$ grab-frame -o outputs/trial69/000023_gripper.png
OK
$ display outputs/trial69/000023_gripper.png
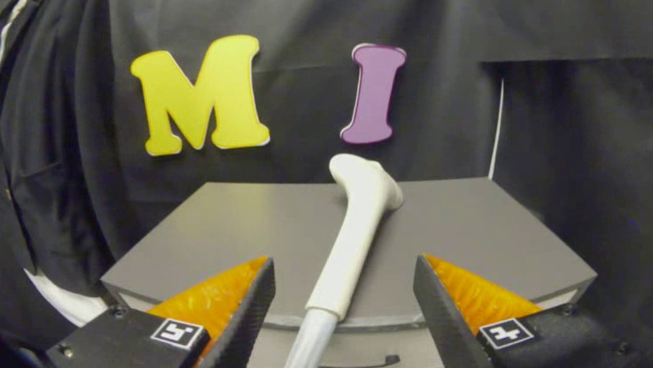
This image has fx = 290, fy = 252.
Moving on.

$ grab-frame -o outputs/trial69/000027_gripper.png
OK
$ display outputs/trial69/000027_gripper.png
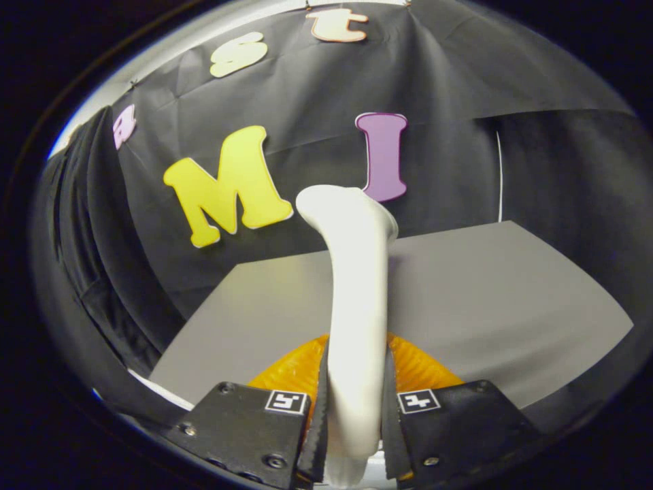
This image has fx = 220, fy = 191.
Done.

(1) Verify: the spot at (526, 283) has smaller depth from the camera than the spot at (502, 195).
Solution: yes
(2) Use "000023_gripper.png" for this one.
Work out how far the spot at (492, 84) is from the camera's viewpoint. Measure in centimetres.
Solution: 55.3 cm
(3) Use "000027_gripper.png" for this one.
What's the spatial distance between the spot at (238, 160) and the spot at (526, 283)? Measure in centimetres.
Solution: 62.3 cm
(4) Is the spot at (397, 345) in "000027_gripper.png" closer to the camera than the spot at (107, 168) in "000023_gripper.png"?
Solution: yes
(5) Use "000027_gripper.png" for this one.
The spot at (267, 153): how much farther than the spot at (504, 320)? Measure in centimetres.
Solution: 38.6 cm
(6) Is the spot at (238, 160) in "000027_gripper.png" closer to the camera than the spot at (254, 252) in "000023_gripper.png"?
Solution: no
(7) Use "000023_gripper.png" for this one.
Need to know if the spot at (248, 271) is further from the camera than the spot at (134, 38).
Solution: no
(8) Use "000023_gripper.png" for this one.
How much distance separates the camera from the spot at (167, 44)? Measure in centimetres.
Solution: 53.0 cm
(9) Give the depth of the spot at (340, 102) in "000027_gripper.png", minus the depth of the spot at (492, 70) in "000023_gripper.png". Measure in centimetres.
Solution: -9.8 cm
